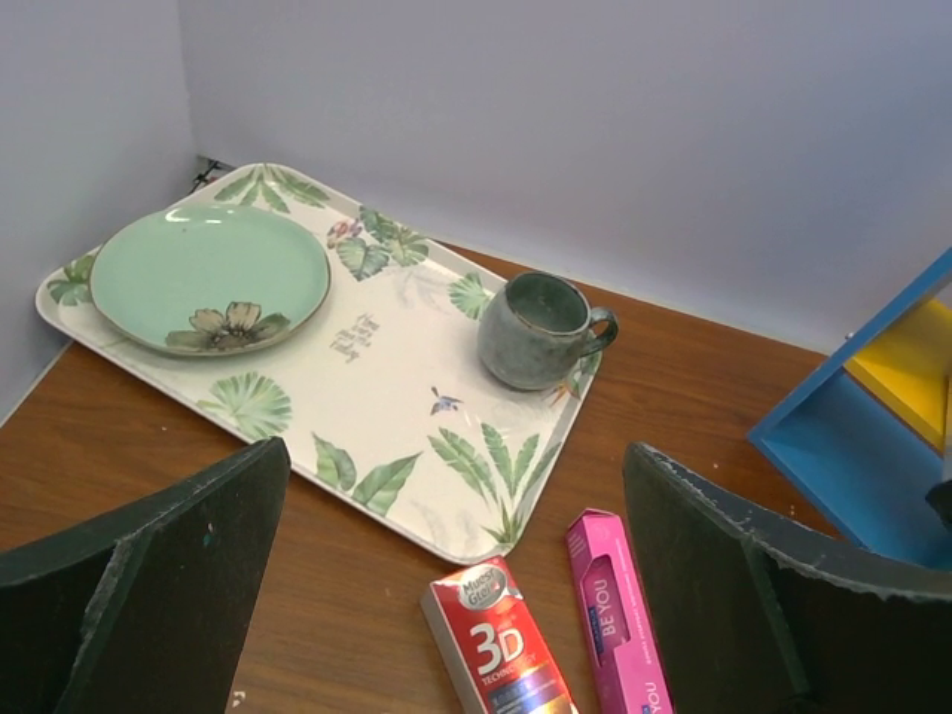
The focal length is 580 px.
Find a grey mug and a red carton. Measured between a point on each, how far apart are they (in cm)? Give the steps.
Grey mug: pixel (537, 323), depth ≈ 53.5 cm
Red carton: pixel (497, 658), depth ≈ 36.1 cm
Offset across the image ≈ 22.5 cm
Depth offset = 53.5 - 36.1 = 17.4 cm
Straight-line distance = √(offset across the image² + depth offset²) = √(22.5² + 17.4²) = 28.4 cm
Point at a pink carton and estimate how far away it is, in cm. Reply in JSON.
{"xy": [629, 677], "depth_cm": 37.7}
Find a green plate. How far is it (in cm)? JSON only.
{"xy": [203, 281], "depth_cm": 52.1}
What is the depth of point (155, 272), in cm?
51.2
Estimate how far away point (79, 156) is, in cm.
48.1
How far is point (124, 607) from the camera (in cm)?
8.0
